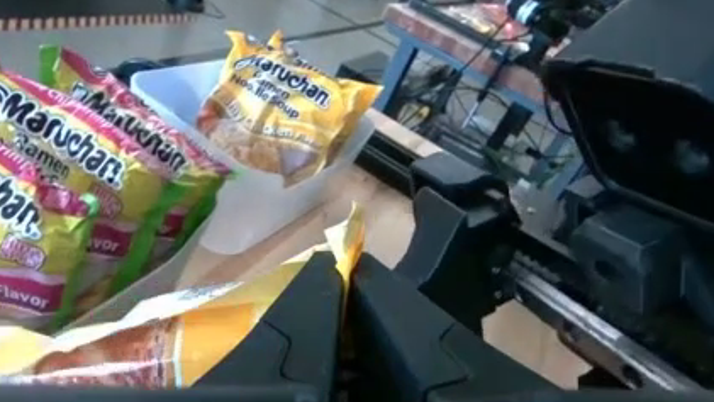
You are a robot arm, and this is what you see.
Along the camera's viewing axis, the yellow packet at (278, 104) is 44.3 cm out.
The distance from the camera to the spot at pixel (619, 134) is 14.2 cm.
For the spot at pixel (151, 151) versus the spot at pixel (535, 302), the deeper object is the spot at pixel (151, 151).
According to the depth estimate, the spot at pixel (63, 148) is 25.7 cm from the camera.
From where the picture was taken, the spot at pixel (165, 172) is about 26.3 cm away.
